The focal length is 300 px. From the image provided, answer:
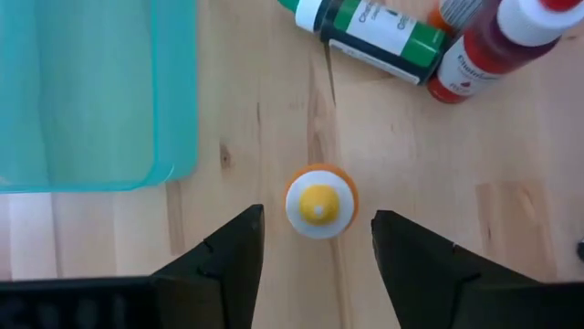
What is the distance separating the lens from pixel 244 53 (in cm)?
21.9

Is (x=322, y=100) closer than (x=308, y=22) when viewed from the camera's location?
No

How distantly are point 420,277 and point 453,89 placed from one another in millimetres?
143

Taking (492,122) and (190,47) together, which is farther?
(190,47)

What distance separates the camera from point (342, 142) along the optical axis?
0.682 ft

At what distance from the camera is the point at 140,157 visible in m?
0.223

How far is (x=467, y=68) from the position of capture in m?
0.155

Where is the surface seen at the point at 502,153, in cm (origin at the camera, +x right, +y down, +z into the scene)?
(14.0, -1.0, 19.7)

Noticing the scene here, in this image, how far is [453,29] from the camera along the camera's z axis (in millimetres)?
184

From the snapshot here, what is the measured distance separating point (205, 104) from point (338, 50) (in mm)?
105

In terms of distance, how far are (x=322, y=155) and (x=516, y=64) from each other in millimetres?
118

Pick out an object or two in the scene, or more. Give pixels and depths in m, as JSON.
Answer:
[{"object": "upright orange bottle", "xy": [318, 203], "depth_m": 0.110}, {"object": "green tray", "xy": [91, 91], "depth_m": 0.230}]

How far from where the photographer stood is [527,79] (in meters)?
0.198

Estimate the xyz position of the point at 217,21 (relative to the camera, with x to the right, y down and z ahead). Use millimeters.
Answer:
(-58, -110, 222)

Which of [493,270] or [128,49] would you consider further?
[128,49]

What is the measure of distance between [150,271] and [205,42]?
176mm

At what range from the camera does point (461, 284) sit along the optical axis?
0.060 metres

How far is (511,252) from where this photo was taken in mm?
192
